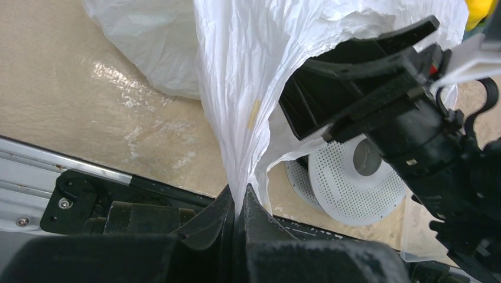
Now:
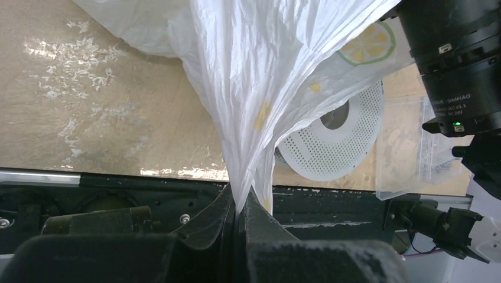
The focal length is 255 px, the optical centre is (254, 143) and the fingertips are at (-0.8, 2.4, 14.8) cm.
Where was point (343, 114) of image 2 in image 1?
[375, 165]
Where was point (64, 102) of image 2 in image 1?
[136, 111]
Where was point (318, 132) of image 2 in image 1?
[349, 174]
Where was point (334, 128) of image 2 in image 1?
[365, 174]
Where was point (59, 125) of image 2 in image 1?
[128, 129]
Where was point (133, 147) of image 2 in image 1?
[181, 160]
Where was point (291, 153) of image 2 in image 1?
[322, 191]
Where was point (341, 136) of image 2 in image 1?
[371, 184]
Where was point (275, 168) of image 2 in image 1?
[302, 205]
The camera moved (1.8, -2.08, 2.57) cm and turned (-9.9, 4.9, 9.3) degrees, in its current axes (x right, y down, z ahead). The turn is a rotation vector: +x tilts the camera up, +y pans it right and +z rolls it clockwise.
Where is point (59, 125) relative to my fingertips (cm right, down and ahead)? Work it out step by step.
In image 1: (128, 129)
Lens distortion: small
With the camera's turn undone = (128, 129) rotated by (9.9, -4.9, -9.3) degrees = (93, 106)
Shift in x = 93 - 59 = 34 px
Pixels from centre = 93 - 254 = -161 px
Depth = (focal length * move right - pixels from centre * move ahead) / shift = (255 * 1.8 - (-161) * 2.57) / 34 = (459 - (-413.77)) / 34 = 872.77 / 34 = 25.7 cm
Right of the camera ≈ -19.9 cm
Down from the camera ≈ -1.9 cm
From the fingertips = (right, down, depth) - fingertips = (-19.9, -1.9, 25.7) - (-0.8, 2.4, 14.8) = (-19.1, -4.3, 10.9) cm
Between the fingers? no
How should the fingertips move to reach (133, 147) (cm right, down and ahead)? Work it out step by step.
In image 1: (181, 160)
Lens distortion: small
With the camera's turn undone = (181, 160) rotated by (9.9, -4.9, -9.3) degrees = (157, 130)
Shift in x = 157 - 133 = 24 px
Pixels from centre = 157 - 254 = -97 px
Depth = (focal length * move right - pixels from centre * move ahead) / shift = (255 * 1.8 - (-97) * 2.57) / 24 = (459 - (-249.29)) / 24 = 708.29 / 24 = 29.5 cm
Right of the camera = (x - centre x) * depth / focal length = (133 - 254) * 29.5 / 255 = -14.0 cm
Down from the camera = (y - centre y) * depth / focal length = (147 - 143) * 29.5 / 255 = 0.5 cm
From the fingertips = (right, down, depth) - fingertips = (-14.0, 0.5, 29.5) - (-0.8, 2.4, 14.8) = (-13.2, -1.9, 14.7) cm
Between the fingers? no
